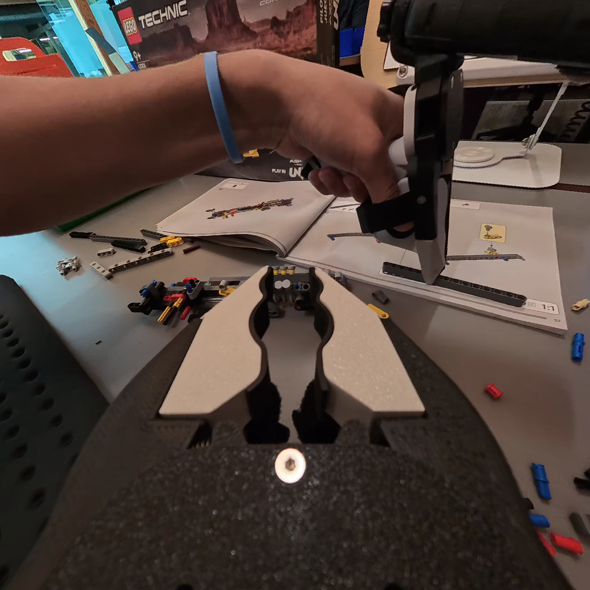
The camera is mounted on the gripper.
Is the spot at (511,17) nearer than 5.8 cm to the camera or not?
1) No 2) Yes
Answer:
1
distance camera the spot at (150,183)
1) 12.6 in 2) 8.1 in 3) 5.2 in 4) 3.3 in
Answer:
2
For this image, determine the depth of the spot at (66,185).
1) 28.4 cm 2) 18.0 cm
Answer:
2
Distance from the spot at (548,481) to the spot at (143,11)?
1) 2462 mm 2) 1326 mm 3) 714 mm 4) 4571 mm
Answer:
3
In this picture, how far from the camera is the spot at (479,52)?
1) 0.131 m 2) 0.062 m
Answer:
1
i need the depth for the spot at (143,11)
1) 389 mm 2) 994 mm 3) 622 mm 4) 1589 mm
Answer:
1
